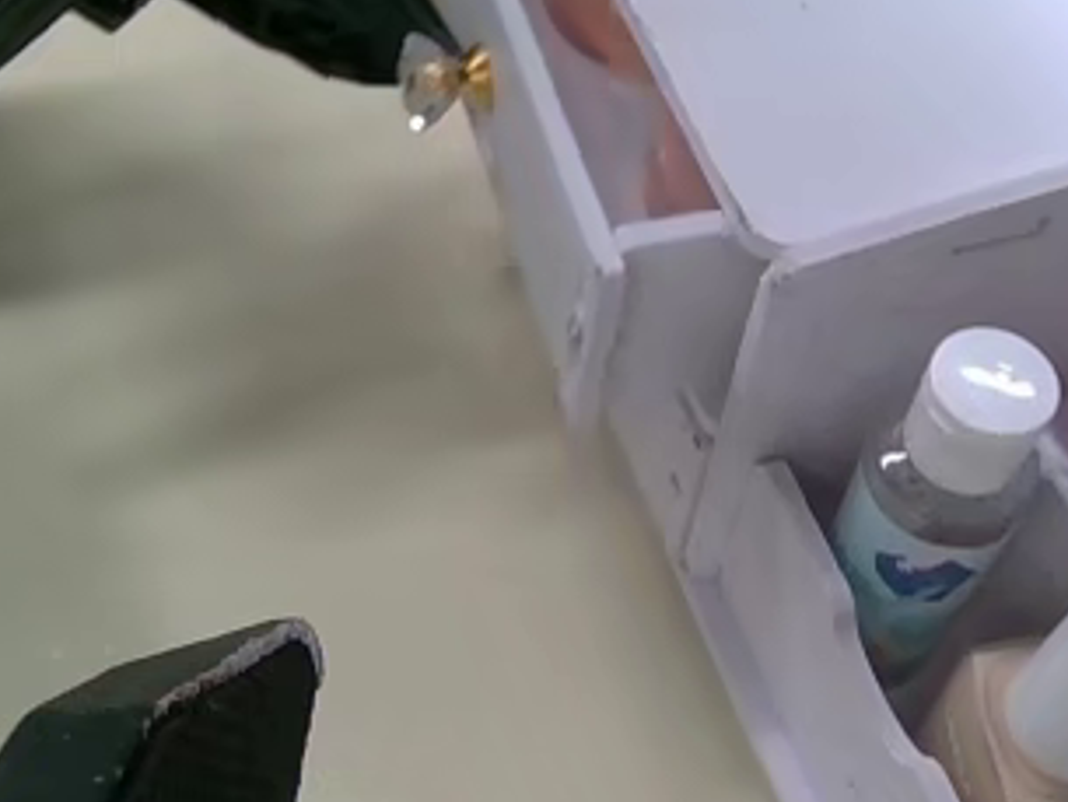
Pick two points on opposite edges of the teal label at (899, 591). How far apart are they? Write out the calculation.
Real size ≈ 2.5 cm
Edges: (838, 562), (952, 616)
Size in the image = sqrt((952 - 838)^2 + (616 - 562)^2) = 126 px
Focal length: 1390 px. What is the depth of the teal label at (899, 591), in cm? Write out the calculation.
Distance = focal length * real size / size in the image = 1390 * 2.5 / 126 = 27.6 cm
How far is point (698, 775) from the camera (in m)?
0.310
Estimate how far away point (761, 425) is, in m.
0.272
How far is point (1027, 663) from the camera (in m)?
0.246
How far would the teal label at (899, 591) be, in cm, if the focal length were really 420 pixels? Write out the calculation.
Distance = focal length * real size / size in the image = 420 * 2.5 / 126 = 8.3 cm
